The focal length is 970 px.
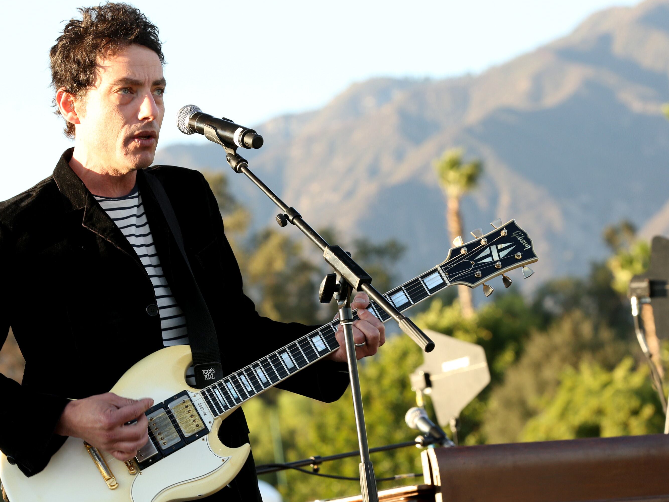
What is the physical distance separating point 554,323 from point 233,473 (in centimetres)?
3596

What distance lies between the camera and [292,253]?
2708 inches

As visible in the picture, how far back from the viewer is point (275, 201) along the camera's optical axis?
2.94 metres

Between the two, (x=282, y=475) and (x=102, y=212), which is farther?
(x=282, y=475)

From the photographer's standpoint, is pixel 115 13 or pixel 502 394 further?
pixel 502 394

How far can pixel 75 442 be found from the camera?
2814 mm

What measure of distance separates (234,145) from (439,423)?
4378 mm

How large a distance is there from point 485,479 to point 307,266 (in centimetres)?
6555

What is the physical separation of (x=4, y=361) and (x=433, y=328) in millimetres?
32812

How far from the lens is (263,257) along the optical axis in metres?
68.7

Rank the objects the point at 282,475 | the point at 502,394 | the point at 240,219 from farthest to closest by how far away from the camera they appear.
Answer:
the point at 240,219 > the point at 282,475 > the point at 502,394

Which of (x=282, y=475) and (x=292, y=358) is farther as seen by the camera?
(x=282, y=475)

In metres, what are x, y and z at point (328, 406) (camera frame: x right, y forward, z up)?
(-0.17, 29.21, -4.70)

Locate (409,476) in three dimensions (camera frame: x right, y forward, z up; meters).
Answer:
(0.30, 3.81, -0.89)

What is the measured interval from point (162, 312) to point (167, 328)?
0.17 ft

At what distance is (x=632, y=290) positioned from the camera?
4.93 metres

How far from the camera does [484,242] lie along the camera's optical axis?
3.31 metres

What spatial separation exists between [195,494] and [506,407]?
97.1 ft

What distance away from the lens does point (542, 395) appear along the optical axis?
1243 inches

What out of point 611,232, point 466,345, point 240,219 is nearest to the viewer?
point 466,345

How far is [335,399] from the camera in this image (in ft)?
10.4

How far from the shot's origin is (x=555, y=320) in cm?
4047

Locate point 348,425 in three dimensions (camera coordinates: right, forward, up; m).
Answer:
(0.37, 25.54, -4.62)
